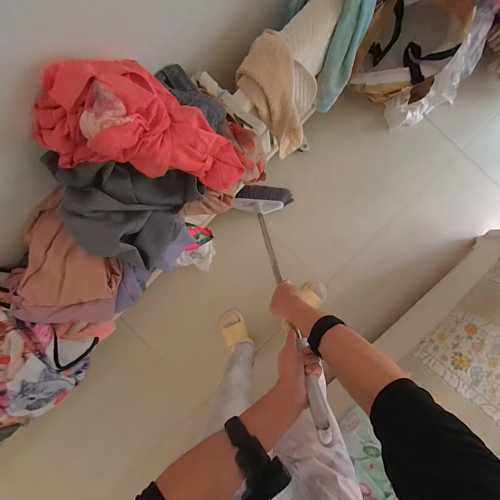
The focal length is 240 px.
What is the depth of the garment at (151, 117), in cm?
43.8
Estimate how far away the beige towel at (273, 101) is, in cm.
65.9
